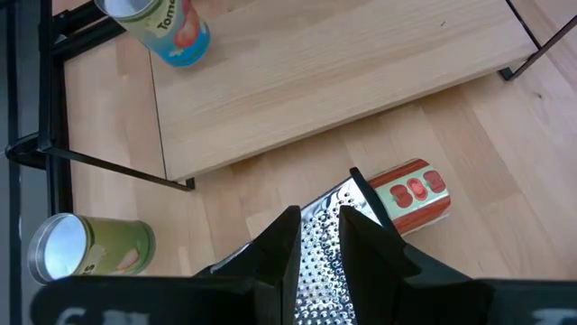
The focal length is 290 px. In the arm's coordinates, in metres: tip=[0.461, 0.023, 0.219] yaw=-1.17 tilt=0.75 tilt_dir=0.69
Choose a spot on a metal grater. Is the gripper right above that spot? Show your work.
Metal grater: pixel (329, 244)
Where the gripper would land: (354, 255)
Offset right in the picture ≈ -0.016 m
Offset up in the picture ≈ 0.005 m
Picture right, in the arm's axes = (cos(yaw), sin(yaw)) = (cos(-1.17), sin(-1.17)) = (0.390, -0.921)
Picture up, in the arm's axes = (-sin(yaw), cos(yaw)) = (0.921, 0.390)
Move = offset right × picture right + offset up × picture up = -0.016 × (0.390, -0.921) + 0.005 × (0.921, 0.390) = (-0.002, 0.017) m
Target = tip + move = (0.461, 0.023) + (-0.002, 0.017) = (0.459, 0.040) m
Length of the move = √((-0.002)² + 0.017²) = 0.017 m
Lined up (within 0.02 m)? 0.017 < 0.02, so yes
